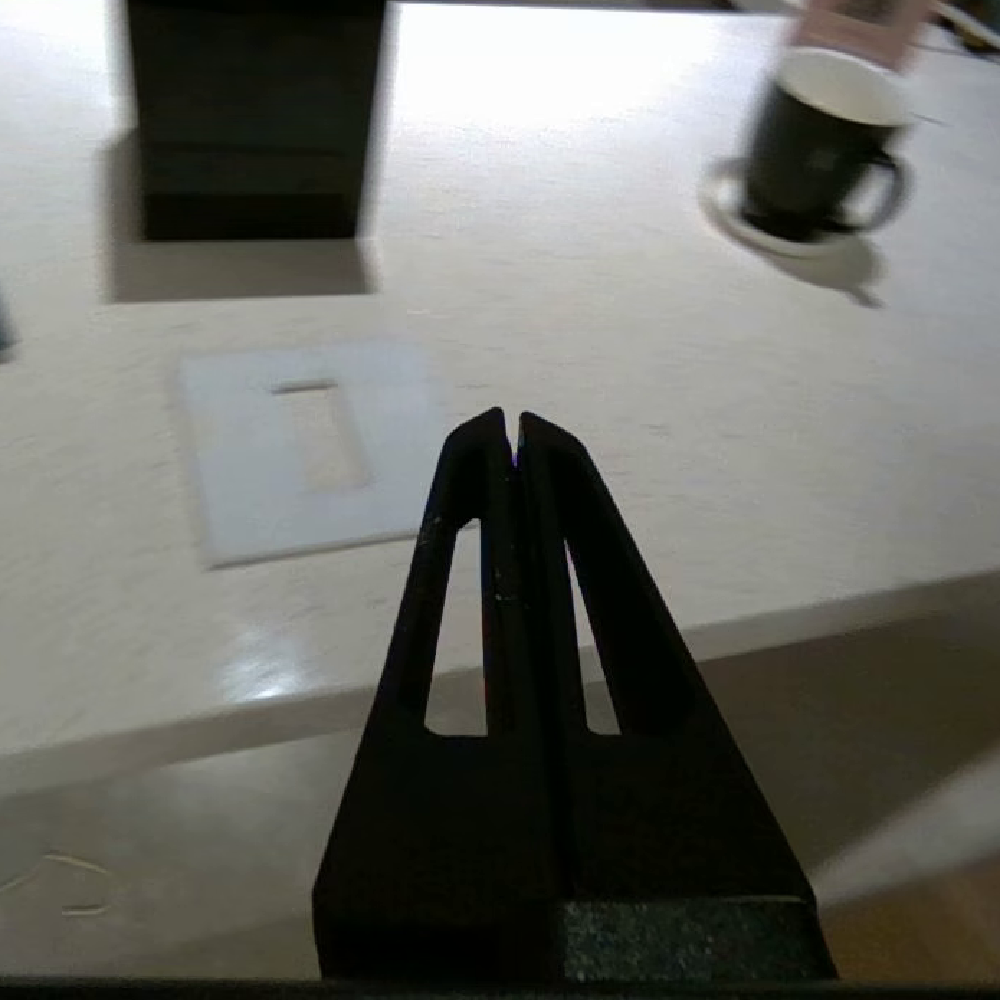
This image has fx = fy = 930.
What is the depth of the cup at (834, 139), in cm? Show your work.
Actual span ≈ 11.8 cm
Endpoints: (812, 241), (853, 57)
Span in the image = √((853 - 812)² + (241 - 57)²) = 189 px
Depth = focal length × actual span / span in the image = 930 × 11.8 / 189 = 58.1 cm
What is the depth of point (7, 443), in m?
0.42
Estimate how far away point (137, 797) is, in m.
1.25
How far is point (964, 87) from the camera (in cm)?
81.1
